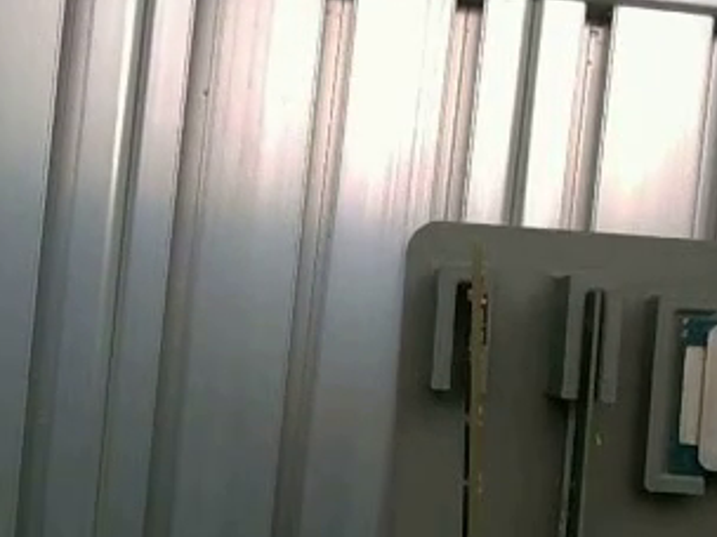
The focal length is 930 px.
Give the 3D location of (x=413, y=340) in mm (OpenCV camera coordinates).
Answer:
(17, 22, 281)

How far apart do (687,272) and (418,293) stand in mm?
81

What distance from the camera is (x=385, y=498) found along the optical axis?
27.9 cm

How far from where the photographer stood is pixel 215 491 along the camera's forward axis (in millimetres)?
282

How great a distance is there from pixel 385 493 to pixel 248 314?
2.72 inches

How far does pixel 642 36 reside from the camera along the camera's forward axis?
291 mm

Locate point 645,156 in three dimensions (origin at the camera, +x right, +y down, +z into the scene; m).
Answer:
(0.088, -0.034, 0.288)

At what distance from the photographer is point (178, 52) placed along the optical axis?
29.5 cm

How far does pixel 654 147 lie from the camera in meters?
0.288

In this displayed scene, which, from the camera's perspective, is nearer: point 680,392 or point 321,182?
point 680,392

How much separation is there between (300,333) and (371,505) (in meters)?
0.057

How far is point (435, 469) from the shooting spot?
0.906 feet

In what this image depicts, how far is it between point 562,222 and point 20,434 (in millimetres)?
179

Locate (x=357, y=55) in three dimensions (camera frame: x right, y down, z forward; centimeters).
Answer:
(0.0, -6.5, 29.3)

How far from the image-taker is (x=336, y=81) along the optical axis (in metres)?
0.297

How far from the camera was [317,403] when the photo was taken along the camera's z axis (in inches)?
11.15

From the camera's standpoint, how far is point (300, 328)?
0.943 feet

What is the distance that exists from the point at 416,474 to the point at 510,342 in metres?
0.049

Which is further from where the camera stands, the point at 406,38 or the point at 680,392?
the point at 406,38

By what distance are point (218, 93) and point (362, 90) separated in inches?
1.74

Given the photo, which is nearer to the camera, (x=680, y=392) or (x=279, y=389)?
(x=680, y=392)
